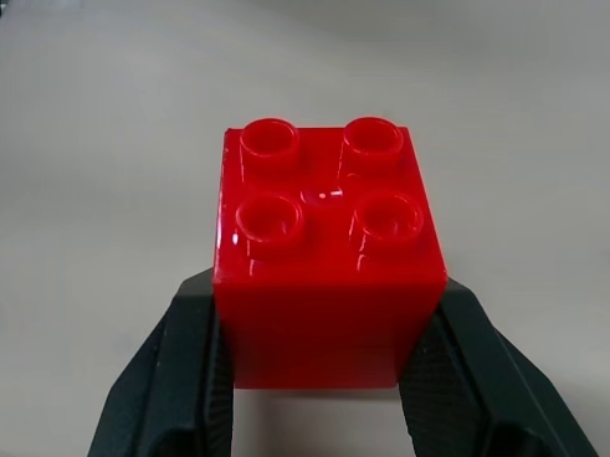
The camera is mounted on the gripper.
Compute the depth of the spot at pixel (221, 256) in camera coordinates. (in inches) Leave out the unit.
2.7
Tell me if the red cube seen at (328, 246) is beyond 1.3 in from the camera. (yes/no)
Yes.
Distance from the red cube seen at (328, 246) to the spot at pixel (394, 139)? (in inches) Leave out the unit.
0.9
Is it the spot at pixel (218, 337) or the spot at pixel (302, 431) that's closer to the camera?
spot at pixel (218, 337)
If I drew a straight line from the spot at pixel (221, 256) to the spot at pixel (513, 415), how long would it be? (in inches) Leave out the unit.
1.7
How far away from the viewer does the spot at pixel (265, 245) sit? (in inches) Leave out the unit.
2.6
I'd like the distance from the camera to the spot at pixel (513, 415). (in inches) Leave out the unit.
2.4
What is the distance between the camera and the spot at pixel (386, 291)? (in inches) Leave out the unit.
2.7
